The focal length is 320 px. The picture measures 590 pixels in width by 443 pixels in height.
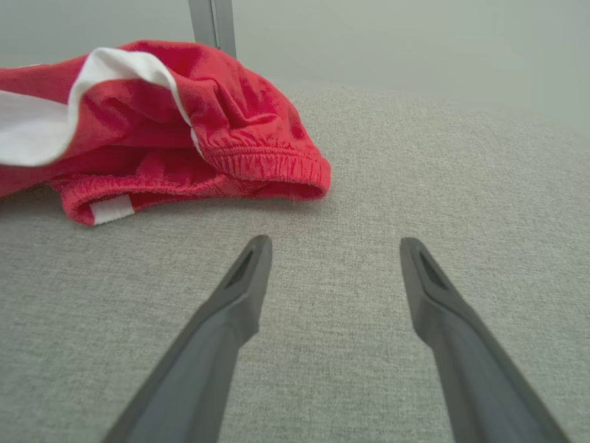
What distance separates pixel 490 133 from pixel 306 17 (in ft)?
1.400

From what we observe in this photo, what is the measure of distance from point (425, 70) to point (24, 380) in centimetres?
68.7

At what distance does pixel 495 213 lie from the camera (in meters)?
0.206

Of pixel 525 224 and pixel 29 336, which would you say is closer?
pixel 29 336

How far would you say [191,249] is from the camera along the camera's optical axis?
6.93 inches

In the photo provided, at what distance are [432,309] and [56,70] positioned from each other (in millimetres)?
192

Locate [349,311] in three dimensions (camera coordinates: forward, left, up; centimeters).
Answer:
(15.5, -2.7, -4.3)

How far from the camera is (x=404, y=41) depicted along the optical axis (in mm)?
573

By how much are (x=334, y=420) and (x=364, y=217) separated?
0.363 feet

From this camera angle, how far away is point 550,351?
0.466 ft

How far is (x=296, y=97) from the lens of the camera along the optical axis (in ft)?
1.041

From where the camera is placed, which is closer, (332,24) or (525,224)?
(525,224)

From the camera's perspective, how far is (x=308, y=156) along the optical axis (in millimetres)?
180

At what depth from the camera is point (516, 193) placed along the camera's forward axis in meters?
0.224

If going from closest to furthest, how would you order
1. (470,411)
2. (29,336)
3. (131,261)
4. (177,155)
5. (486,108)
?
(470,411) → (29,336) → (131,261) → (177,155) → (486,108)

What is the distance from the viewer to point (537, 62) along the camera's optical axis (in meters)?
0.564

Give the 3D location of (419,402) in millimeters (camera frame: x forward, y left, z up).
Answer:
(129, -51, -74)

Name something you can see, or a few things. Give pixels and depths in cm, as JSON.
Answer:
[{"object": "garment", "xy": [165, 116], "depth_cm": 16.6}]
